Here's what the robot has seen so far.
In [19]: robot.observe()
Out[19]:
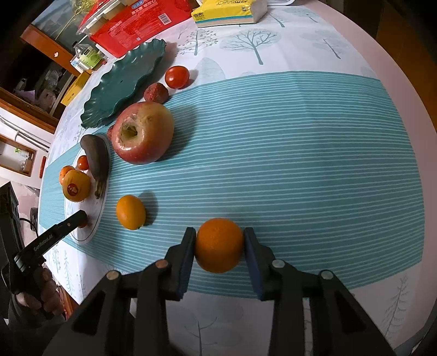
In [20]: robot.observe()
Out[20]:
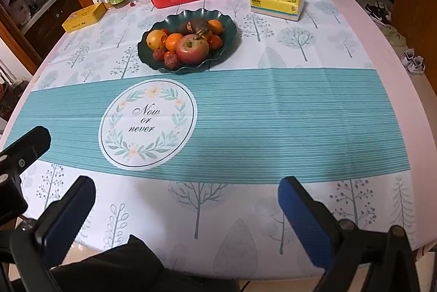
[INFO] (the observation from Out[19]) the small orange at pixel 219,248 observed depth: 9.6 cm.
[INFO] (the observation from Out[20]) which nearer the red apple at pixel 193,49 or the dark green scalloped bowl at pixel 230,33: The red apple.
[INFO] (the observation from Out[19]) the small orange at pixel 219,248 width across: 3.1 cm.
